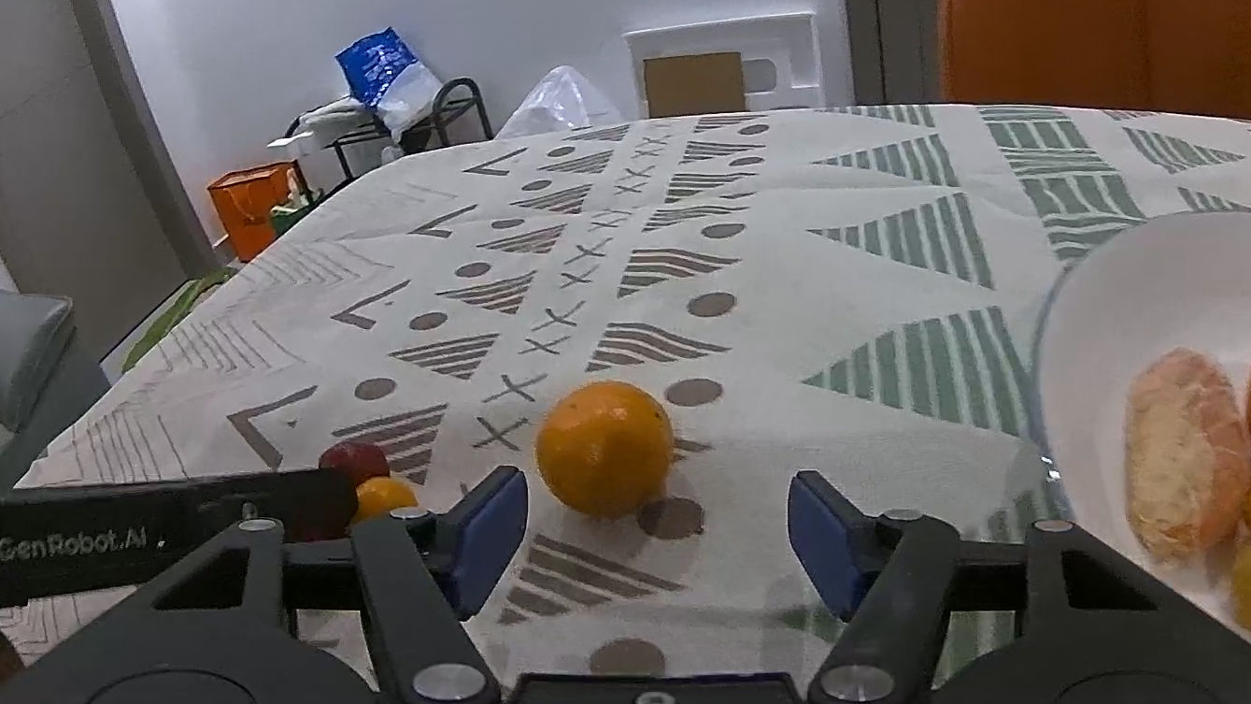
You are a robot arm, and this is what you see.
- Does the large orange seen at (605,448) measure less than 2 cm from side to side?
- no
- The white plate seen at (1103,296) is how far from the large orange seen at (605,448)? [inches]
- approximately 5.9 in
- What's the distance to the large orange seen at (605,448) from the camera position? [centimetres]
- approximately 17.8 cm
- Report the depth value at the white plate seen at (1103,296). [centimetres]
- approximately 17.4 cm
